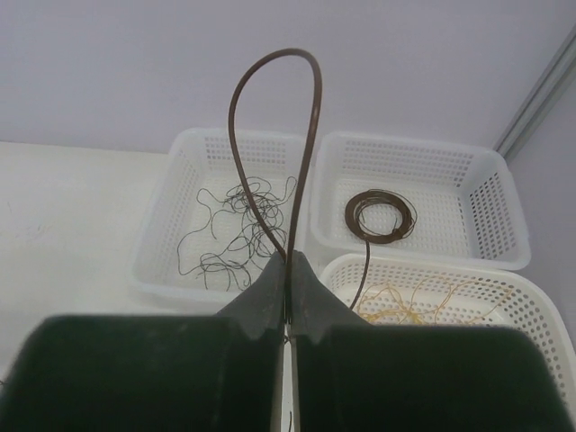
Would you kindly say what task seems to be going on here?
The gripper seems to be sorting cables or cords into white bins.
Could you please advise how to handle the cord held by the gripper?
Move it slowly so it doesn't snag.
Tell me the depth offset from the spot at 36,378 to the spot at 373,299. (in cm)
57.5 centimeters
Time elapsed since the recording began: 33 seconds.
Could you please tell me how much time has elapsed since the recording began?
33 seconds.
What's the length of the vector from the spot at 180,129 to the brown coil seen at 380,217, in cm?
45.9 centimeters
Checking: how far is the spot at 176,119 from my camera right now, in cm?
72.6 centimeters
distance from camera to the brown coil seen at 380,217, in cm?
70.2 centimeters
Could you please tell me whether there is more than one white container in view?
Yes, there are several white containers in view.
